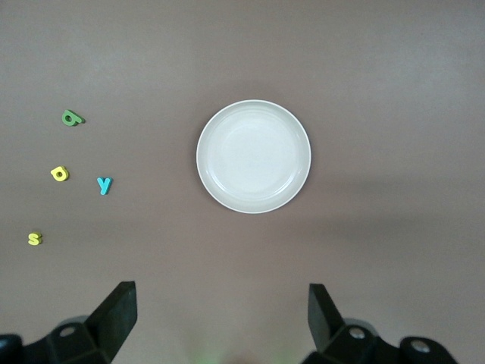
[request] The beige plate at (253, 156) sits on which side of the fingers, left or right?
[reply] Right for the beige plate at (253, 156).
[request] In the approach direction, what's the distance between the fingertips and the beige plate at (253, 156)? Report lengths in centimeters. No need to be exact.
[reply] The beige plate at (253, 156): 37 cm.
